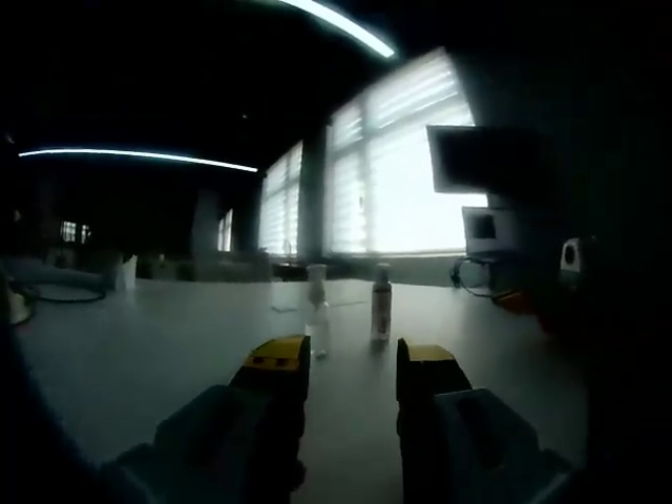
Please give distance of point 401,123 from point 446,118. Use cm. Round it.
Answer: 46 centimetres.
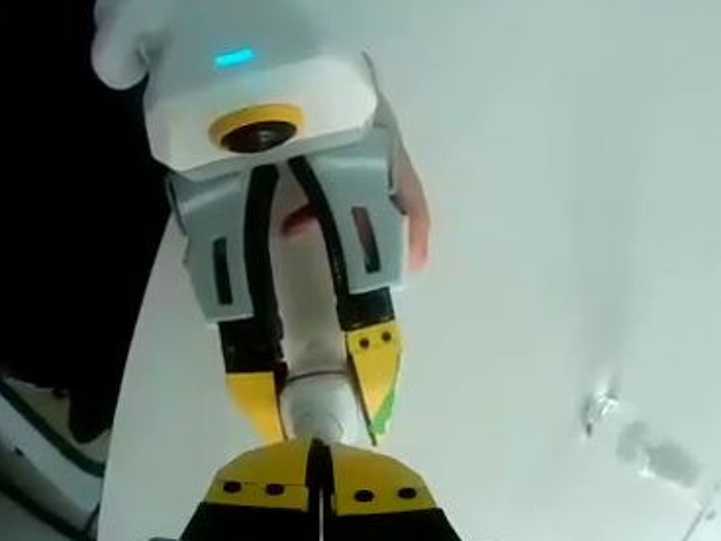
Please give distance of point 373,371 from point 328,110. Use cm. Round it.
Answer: 10 centimetres.
